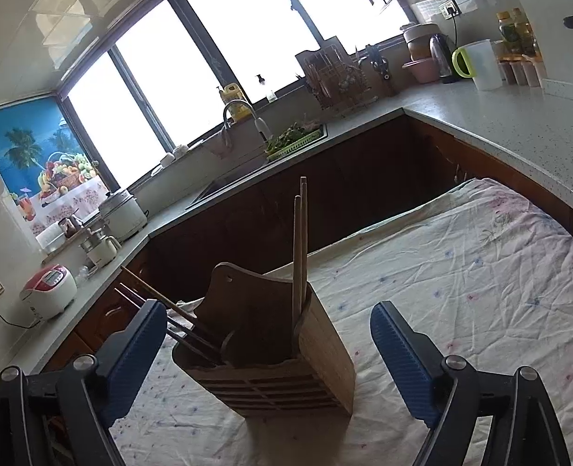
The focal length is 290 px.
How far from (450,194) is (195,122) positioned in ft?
6.165

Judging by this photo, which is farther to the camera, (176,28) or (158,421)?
(176,28)

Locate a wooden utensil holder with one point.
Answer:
[284, 352]

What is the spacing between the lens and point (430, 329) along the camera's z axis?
0.974 feet

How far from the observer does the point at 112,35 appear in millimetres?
1552

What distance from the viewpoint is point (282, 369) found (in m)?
0.224

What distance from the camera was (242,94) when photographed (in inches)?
65.22

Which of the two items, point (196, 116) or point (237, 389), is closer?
point (237, 389)

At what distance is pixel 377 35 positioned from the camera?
1.486 metres

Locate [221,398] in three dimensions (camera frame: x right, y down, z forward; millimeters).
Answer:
(-71, 190, 289)

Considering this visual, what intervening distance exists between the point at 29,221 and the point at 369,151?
6.670 ft

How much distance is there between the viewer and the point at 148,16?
152.4 cm

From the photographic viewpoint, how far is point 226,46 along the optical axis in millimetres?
1629

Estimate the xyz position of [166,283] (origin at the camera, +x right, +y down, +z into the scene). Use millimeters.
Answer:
(-657, 286, 1494)

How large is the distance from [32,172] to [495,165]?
7.987ft

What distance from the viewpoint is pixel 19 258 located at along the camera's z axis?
1098mm

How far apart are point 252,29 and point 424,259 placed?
184.5 centimetres

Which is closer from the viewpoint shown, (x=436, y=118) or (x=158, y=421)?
(x=158, y=421)
